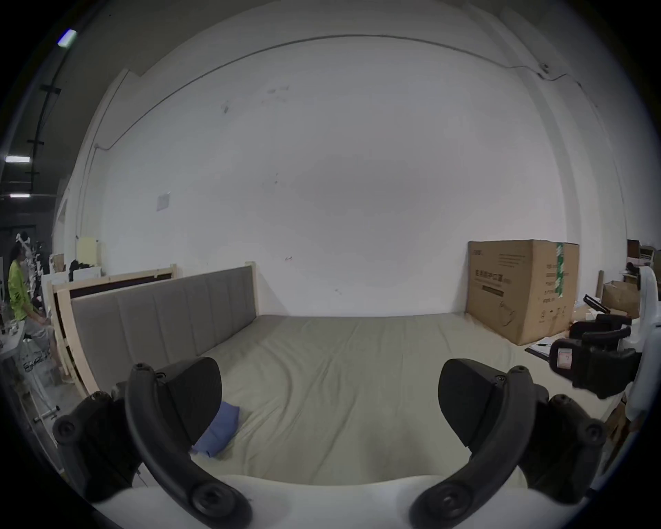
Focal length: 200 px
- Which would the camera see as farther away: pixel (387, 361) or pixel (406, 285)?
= pixel (406, 285)
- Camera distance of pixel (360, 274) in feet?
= 4.2
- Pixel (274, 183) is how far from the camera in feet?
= 4.2
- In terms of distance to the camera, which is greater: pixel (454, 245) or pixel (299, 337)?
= pixel (454, 245)
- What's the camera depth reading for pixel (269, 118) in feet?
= 4.1
